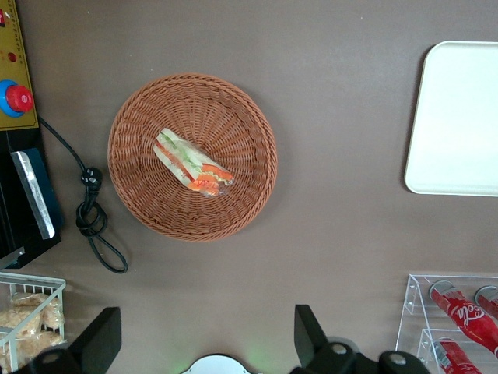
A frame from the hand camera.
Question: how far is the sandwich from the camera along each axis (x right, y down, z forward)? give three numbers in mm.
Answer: -95, -46, 495

